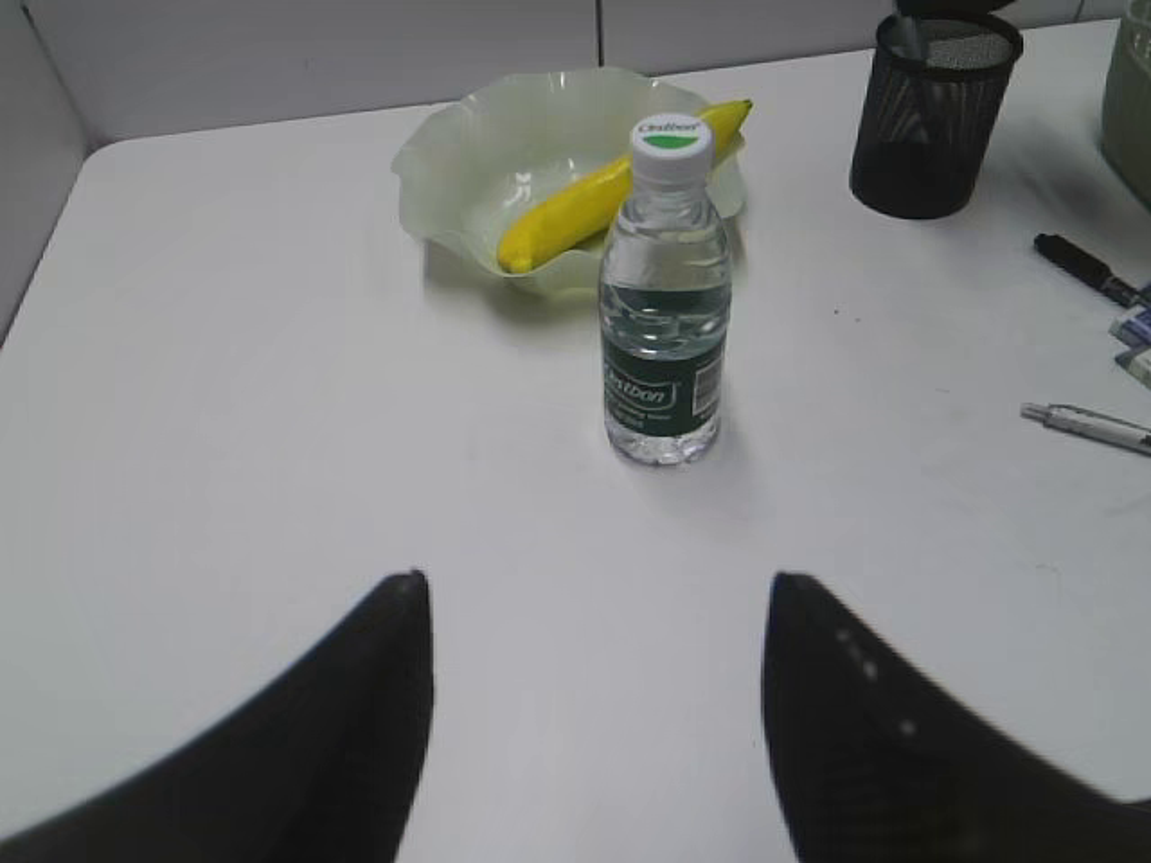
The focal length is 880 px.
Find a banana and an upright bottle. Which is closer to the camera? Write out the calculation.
Banana: pixel (585, 200), depth ~ 53.7 cm
Upright bottle: pixel (664, 297), depth ~ 35.9 cm
Compare the depths: 35.9 < 53.7
Closer to the camera: upright bottle
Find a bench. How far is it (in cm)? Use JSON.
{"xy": [272, 414], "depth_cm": 47.8}
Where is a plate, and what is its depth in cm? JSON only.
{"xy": [459, 151], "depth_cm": 58.6}
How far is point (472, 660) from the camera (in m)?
0.374
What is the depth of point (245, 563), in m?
0.413
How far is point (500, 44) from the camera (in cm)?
68.0
